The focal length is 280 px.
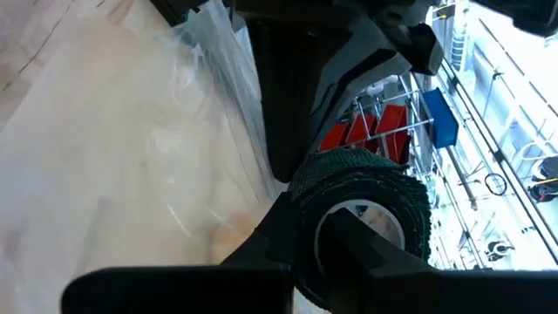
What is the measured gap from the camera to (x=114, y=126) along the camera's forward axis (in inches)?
12.47

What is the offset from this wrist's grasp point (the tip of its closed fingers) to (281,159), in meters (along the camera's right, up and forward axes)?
(-0.010, 0.018, 0.027)

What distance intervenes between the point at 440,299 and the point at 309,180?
0.065m

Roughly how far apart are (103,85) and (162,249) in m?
0.200

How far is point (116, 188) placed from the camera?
29.8cm

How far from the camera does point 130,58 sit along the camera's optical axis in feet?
1.205

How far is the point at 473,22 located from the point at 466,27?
0.364 ft

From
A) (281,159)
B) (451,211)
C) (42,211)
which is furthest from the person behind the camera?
(451,211)

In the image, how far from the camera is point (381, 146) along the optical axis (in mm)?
3111

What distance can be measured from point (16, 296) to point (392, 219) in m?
0.262

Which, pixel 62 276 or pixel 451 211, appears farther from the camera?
pixel 451 211

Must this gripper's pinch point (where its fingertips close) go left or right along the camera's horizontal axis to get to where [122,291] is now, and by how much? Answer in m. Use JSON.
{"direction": "left", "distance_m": 0.030}

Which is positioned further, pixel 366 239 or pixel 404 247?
pixel 404 247

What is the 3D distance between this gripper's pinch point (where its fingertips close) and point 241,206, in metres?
0.446

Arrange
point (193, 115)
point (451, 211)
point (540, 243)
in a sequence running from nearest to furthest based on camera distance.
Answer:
point (193, 115) → point (540, 243) → point (451, 211)

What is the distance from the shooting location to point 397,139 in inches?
120.92

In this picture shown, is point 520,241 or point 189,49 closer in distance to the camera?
point 189,49

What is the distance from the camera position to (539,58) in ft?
10.803

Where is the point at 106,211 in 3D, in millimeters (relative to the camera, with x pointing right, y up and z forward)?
(-175, -53, 281)

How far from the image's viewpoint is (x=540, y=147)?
3.368 m

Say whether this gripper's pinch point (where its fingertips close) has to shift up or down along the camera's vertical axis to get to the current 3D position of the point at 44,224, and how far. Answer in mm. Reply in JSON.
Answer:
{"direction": "down", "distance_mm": 35}

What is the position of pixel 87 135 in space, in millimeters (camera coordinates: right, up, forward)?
(-196, 23, 284)

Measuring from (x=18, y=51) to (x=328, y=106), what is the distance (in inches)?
11.16

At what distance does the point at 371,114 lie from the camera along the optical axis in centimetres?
311.3

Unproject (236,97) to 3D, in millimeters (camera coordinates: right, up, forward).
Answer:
(-100, 139, 643)

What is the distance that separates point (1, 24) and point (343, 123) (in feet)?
10.531

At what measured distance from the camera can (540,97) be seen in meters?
3.330
